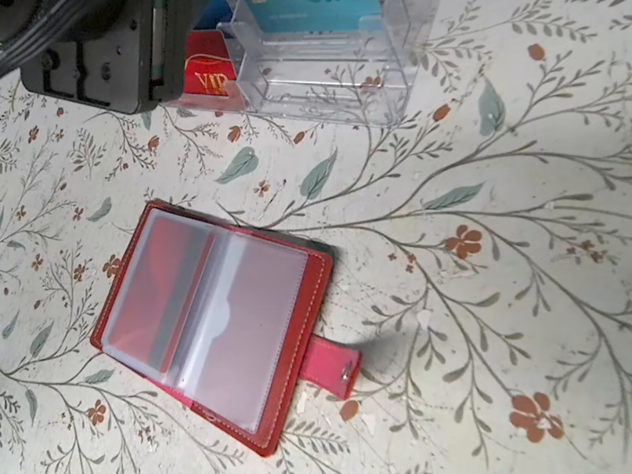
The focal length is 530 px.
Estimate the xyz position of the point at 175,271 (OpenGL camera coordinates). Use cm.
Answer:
(-9.1, -2.0, -32.5)

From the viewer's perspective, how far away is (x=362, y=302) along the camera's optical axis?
28.1cm

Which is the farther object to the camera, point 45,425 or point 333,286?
point 45,425

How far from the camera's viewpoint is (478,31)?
297 millimetres

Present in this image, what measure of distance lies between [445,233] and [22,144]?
0.416m

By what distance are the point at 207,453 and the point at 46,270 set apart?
0.214 metres

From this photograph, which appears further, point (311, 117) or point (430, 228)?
point (311, 117)

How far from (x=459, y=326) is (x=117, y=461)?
21.9cm

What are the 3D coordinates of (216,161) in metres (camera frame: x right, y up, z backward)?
(-0.071, 0.049, -0.355)

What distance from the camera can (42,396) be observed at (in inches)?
14.40

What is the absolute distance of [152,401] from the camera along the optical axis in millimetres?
321

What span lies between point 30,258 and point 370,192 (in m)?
0.302

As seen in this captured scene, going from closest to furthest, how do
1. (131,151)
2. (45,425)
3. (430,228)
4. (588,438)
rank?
(588,438) < (430,228) < (45,425) < (131,151)

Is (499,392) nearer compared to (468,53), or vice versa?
(499,392)

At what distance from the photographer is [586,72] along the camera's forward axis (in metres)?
0.267

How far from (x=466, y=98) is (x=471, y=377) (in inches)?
5.21

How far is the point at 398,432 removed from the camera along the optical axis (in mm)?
256

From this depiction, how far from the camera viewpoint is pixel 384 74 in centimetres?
31.4

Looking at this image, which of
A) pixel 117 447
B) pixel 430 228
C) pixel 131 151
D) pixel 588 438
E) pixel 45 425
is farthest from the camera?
pixel 131 151

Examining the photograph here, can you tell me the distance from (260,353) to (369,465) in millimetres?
76

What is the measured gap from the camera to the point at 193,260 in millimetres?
323

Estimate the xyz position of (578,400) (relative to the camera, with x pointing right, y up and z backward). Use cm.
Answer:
(10.0, -6.0, -23.2)

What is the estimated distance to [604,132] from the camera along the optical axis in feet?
0.841
